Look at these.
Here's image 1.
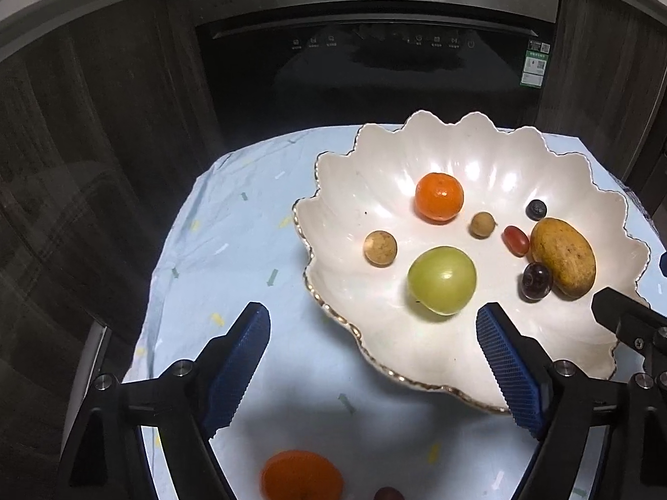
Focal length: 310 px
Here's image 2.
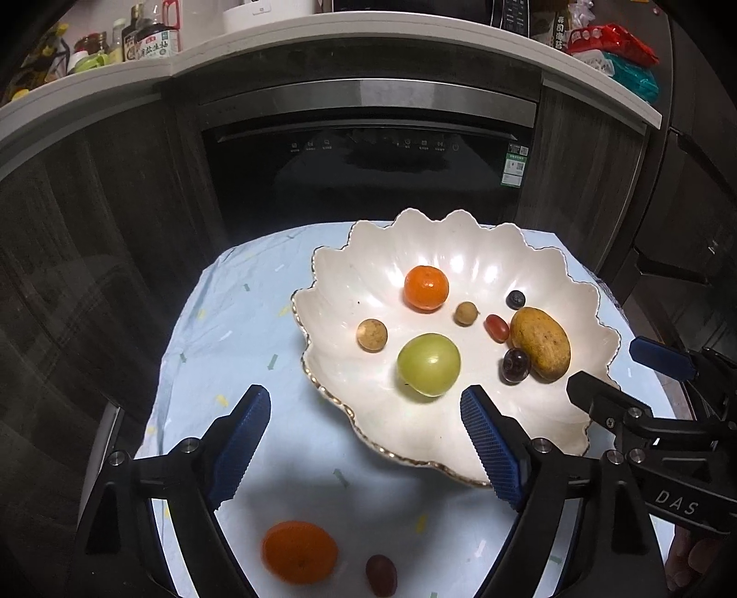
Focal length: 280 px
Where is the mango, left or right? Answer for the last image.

right

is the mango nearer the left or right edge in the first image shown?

right

